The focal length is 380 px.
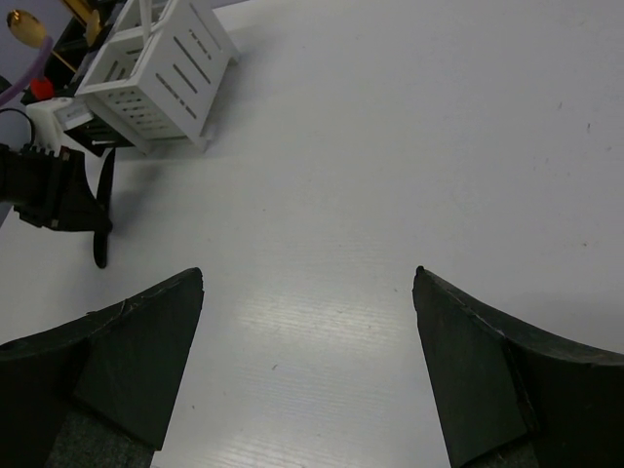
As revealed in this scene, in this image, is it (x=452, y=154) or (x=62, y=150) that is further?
(x=62, y=150)

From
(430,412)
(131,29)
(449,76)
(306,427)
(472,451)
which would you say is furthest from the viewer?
(131,29)

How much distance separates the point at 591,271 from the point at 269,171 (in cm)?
34.8

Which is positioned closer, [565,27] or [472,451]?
[472,451]

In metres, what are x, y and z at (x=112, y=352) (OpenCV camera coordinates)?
(-0.047, 0.027, 0.086)

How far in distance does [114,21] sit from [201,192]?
263mm

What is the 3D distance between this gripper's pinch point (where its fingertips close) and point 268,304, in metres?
0.262

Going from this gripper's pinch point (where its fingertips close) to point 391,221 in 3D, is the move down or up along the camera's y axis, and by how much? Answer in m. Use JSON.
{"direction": "up", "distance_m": 0.029}

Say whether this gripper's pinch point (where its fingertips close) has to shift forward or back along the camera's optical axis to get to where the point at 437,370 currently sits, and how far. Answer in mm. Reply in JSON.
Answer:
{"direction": "back", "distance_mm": 32}

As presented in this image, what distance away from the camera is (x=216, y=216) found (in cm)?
47.6

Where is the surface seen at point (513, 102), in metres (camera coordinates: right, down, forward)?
(0.205, -0.137, 0.403)

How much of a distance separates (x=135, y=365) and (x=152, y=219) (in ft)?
1.493

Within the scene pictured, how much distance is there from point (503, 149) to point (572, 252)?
121mm

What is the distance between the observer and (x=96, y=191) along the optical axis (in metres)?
0.580

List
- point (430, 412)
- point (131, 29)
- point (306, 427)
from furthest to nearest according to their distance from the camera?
point (131, 29) → point (306, 427) → point (430, 412)

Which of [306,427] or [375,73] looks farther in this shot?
[375,73]

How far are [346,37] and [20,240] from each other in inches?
23.05

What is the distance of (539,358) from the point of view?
0.216ft

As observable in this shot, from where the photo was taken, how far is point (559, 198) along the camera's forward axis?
1.134 ft

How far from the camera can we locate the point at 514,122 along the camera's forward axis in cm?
39.2

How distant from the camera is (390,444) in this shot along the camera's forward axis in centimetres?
31.0

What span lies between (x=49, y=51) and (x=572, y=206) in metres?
0.660

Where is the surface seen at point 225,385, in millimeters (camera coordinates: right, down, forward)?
(-94, 153, 378)

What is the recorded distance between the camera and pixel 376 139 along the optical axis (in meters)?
0.442

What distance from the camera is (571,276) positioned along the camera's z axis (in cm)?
31.6

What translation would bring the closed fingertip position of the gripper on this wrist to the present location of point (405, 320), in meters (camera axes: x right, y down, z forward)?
(0.083, 0.062, 0.198)

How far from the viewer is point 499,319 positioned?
3.67 inches
